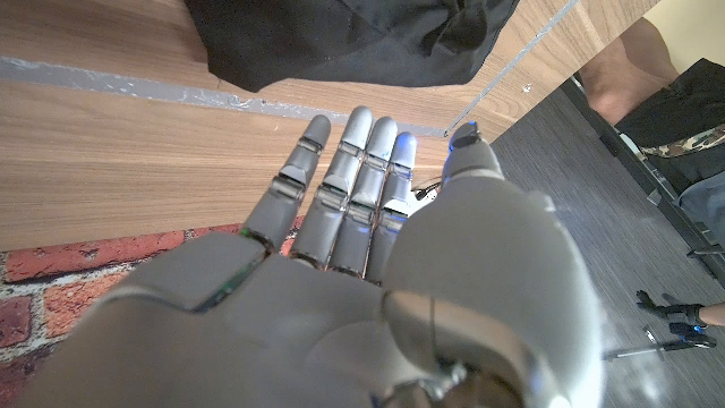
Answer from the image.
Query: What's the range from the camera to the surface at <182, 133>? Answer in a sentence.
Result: The surface at <182, 133> has a depth from the camera of 27.3 cm.
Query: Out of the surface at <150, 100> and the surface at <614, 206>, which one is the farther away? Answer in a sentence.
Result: When the surface at <150, 100> and the surface at <614, 206> are compared by camera distance, the farther is the surface at <614, 206>.
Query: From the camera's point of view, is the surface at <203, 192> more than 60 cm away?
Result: No.
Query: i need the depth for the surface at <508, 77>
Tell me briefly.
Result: The depth of the surface at <508, 77> is 43.0 cm.
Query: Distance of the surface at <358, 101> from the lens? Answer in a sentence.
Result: From the viewpoint of this photo, the surface at <358, 101> is 33.6 cm away.
